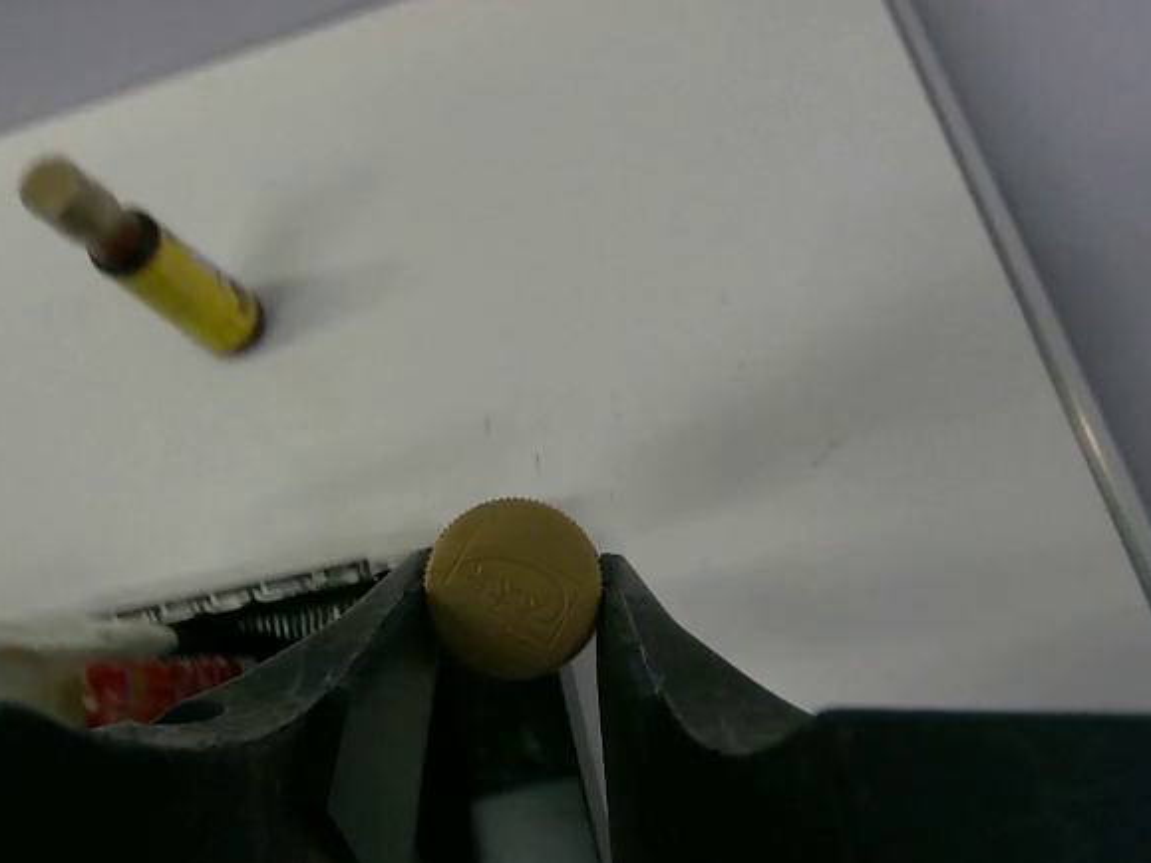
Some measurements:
- the yellow bottle located at (130, 247) - width: 3 cm
- max dimension of the yellow bottle located at (130, 247): 15 cm
